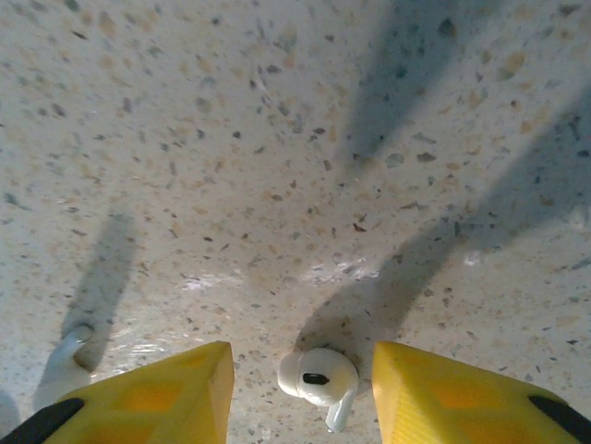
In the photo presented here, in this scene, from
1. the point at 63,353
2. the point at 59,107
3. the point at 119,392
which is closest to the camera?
the point at 119,392

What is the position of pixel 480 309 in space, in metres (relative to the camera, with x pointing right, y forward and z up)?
(0.047, 0.092, -0.022)

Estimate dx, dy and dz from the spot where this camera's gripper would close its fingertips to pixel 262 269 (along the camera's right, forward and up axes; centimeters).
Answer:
(-1.1, 0.6, 2.3)

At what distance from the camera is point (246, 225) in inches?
3.69

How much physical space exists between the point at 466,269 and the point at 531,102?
40 millimetres

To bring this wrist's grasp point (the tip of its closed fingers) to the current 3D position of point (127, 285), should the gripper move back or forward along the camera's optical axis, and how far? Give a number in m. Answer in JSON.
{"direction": "forward", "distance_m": 0.018}

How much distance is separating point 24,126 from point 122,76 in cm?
3.3

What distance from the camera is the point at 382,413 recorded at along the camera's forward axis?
0.085 metres

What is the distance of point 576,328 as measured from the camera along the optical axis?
3.55 inches

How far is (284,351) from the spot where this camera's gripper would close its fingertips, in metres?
0.020

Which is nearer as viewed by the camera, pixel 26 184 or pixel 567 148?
pixel 567 148

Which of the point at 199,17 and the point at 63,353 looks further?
the point at 63,353

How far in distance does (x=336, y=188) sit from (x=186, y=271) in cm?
5.0

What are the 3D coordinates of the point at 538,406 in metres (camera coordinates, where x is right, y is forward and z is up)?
(0.040, 0.060, -0.030)

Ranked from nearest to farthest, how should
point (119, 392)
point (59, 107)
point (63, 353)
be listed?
point (119, 392), point (59, 107), point (63, 353)

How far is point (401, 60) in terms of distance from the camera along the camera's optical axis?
0.070 m

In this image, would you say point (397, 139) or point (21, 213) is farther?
point (21, 213)

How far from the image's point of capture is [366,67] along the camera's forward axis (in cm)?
7.2

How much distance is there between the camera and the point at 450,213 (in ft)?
0.271

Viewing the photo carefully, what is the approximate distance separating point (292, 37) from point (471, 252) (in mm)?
63

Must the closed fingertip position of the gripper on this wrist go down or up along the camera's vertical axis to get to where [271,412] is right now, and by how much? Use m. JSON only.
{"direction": "down", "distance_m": 0.031}

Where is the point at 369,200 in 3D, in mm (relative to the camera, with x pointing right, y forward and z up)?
(17, 85, 6)

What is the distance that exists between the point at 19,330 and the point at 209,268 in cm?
8.6

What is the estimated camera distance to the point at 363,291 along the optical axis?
96 mm

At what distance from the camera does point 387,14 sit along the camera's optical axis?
0.067 meters

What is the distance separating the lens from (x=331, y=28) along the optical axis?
7.0 centimetres
